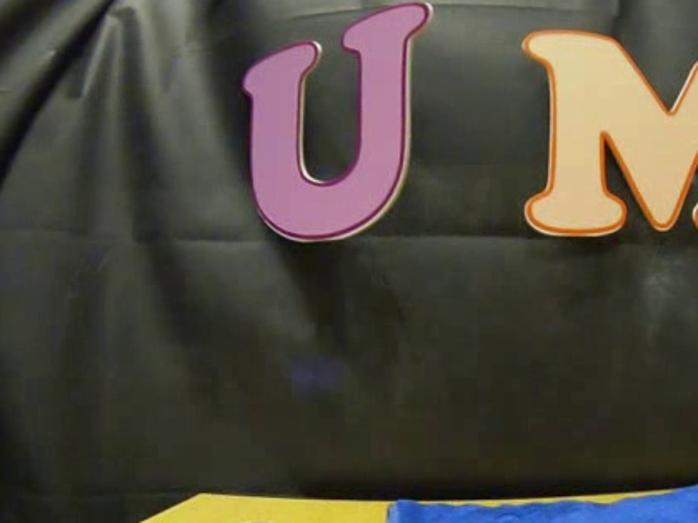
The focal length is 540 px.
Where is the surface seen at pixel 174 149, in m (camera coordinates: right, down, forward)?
(-0.251, -0.179, 0.697)

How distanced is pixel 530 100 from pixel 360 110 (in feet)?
0.667

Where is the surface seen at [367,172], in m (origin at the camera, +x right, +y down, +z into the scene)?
(0.014, -0.107, 0.577)

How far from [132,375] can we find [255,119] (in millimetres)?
382

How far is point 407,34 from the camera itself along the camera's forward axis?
535 millimetres

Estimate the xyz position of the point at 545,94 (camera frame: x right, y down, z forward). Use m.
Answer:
(0.214, -0.240, 0.602)

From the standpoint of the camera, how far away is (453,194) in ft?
1.981

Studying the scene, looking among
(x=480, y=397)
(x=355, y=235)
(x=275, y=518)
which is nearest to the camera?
(x=275, y=518)

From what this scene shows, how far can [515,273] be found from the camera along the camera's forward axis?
1.885 feet

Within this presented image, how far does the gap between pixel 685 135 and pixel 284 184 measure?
486mm

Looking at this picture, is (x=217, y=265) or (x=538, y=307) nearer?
(x=538, y=307)

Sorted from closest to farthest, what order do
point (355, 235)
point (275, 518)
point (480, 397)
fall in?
point (275, 518), point (480, 397), point (355, 235)

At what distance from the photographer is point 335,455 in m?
0.613

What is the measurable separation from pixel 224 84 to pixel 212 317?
0.355 meters

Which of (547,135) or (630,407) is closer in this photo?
(630,407)

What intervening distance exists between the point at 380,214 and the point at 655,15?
1.630 ft

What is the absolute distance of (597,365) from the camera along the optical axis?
21.29 inches

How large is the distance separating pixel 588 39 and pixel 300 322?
53.3 cm

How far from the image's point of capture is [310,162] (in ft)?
2.101

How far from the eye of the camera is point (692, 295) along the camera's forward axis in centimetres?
52.1

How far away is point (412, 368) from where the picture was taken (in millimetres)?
596

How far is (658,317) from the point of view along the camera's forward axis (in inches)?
20.79

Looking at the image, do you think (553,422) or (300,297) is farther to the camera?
(300,297)
